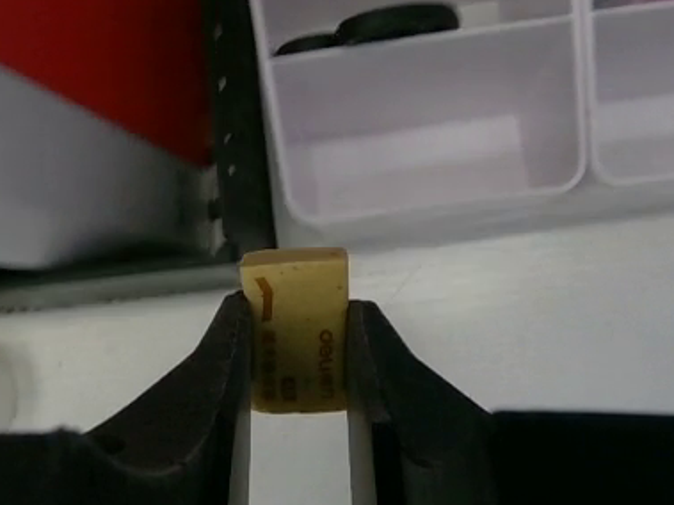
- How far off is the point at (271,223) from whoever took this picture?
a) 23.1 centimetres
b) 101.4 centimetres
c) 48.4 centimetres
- a
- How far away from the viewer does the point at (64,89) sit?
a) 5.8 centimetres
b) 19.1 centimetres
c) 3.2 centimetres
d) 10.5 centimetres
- b
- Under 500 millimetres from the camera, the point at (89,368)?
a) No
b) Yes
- b
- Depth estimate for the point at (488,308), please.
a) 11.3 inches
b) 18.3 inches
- a
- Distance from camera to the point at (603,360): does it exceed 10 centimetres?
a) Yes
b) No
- a
